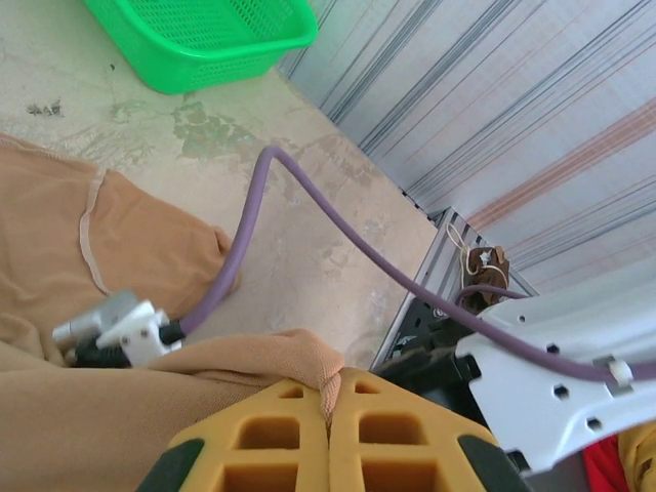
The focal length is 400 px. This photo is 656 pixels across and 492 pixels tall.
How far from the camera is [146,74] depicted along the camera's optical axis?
447 mm

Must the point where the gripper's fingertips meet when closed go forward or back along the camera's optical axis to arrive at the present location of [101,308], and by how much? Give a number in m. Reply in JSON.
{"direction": "forward", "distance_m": 0.088}

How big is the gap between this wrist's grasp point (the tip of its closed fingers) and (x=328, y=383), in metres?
0.014

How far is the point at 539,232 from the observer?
0.640 metres

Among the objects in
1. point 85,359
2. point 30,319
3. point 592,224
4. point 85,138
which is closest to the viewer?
point 85,359

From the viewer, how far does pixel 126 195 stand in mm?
382

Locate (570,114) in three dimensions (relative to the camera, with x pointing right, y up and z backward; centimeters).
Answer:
(32.7, 17.1, -52.4)

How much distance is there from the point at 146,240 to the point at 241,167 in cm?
15.9

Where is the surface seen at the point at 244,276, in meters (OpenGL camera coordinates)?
(-0.084, -0.035, -0.426)

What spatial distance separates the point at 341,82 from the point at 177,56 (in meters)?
0.316

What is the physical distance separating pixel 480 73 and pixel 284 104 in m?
0.277

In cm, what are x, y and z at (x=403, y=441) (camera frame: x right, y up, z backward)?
(1.4, -3.6, -7.2)

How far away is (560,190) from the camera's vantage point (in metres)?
0.588

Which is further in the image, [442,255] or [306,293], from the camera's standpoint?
[442,255]

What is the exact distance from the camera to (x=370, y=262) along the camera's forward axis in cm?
53.1

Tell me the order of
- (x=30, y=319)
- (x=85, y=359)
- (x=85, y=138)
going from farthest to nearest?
(x=85, y=138), (x=30, y=319), (x=85, y=359)

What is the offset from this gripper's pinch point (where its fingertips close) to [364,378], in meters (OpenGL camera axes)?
(0.008, 0.006, 0.009)

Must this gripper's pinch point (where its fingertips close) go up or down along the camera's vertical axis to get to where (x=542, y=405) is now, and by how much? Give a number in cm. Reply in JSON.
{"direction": "down", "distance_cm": 4.0}

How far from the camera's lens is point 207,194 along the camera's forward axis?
0.447 metres

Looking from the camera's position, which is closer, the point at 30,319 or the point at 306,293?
the point at 30,319

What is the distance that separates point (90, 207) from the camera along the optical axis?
360 millimetres

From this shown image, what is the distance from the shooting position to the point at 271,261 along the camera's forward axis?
45.2 centimetres

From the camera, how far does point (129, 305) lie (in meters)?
0.190

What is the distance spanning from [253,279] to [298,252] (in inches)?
2.81

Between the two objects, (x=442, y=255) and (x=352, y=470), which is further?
(x=442, y=255)

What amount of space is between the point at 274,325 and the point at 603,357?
11.93 inches

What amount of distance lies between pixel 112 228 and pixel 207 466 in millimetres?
358
